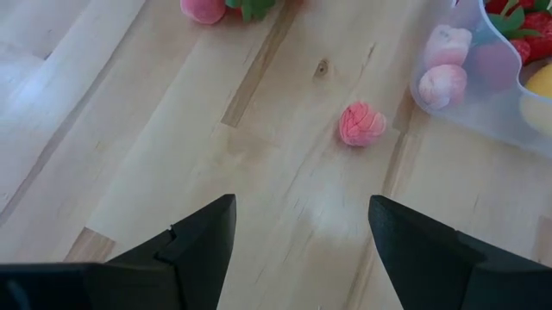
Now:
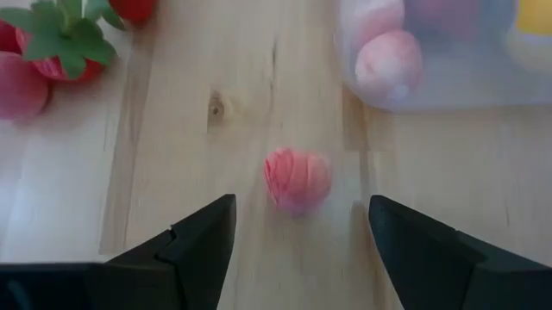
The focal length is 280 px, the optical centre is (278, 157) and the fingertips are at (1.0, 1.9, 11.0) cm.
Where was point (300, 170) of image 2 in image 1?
[368, 119]
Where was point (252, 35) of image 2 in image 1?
[362, 33]
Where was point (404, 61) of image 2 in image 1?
[454, 85]
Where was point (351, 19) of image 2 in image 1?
[432, 47]
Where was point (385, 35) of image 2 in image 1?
[449, 66]
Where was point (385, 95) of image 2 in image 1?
[432, 100]
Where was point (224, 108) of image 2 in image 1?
[328, 70]
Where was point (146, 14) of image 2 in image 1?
out of view
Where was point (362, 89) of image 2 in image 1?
[419, 92]
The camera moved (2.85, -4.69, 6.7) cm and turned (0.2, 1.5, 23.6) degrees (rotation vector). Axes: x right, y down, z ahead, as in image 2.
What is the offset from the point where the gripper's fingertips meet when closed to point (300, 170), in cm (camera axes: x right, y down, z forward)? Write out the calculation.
Same point in image 1: (368, 119)
Lens distortion: small
Without the rotation = (368, 119) rotated by (-0.2, -1.5, -23.6) degrees = (338, 89)
Shift in y = 89 − 170 = -81 px
Pixels from centre = 89 − 157 = -68 px
Depth = (focal length × move down − pixels from centre × move ahead) ÷ shift = (280 × (-4.69) − (-68) × 6.7) ÷ (-81) = (-1313.2 − (-455.6)) ÷ (-81) = -857.6 ÷ (-81) = 10.6 cm
Right of the camera = (x − centre x) × depth ÷ focal length = (300 − 278) × 10.6 ÷ 280 = 0.8 cm
Down from the camera = (y − centre y) × depth ÷ focal length = (170 − 157) × 10.6 ÷ 280 = 0.5 cm
From the fingertips = (right, down, depth) − fingertips = (0.8, 0.5, 10.6) − (1.0, 1.9, 11.0) = (-0.2, -1.4, -0.4) cm
Between the fingers? maybe
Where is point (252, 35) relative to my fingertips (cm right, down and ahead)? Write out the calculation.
Same point in image 1: (362, 33)
Lens distortion: small
Without the rotation = (362, 33) rotated by (-0.2, -1.5, -23.6) degrees = (298, 13)
Shift in x = 298 − 252 = 46 px
Pixels from centre = 298 − 278 = 20 px
Depth = (focal length × move right − pixels from centre × move ahead) ÷ shift = (280 × 2.85 − 20 × 6.7) ÷ 46 = (798 − 134) ÷ 46 = 664 ÷ 46 = 14.4 cm
Right of the camera = (x − centre x) × depth ÷ focal length = (252 − 278) × 14.4 ÷ 280 = -1.3 cm
Down from the camera = (y − centre y) × depth ÷ focal length = (35 − 157) × 14.4 ÷ 280 = -6.3 cm
From the fingertips = (right, down, depth) − fingertips = (-1.3, -6.3, 14.4) − (1.0, 1.9, 11.0) = (-2.3, -8.2, 3.4) cm
Between the fingers? no
